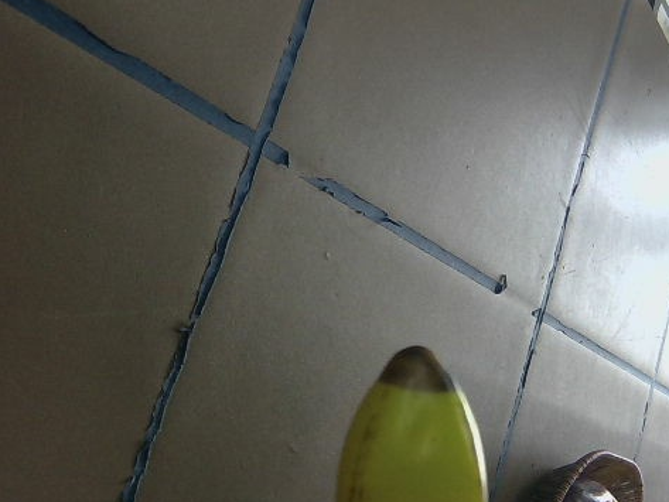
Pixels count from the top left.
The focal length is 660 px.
Prompt: The spot at pixel (323, 221) or the spot at pixel (584, 376), which one's closer? Tell me briefly.
Response: The spot at pixel (323, 221), I think.

Prompt: Depth of the spot at pixel (287, 204) from the viewer? Tell me briefly.
Response: I'd say 39.4cm.

Prompt: How far is the spot at pixel (638, 225) from me, looking through this camera? Tell me briefly.
Response: 81.4cm from the camera.

Prompt: What depth does the camera see the spot at pixel (618, 209) at? Tell me briefly.
Response: Its depth is about 76.1cm.

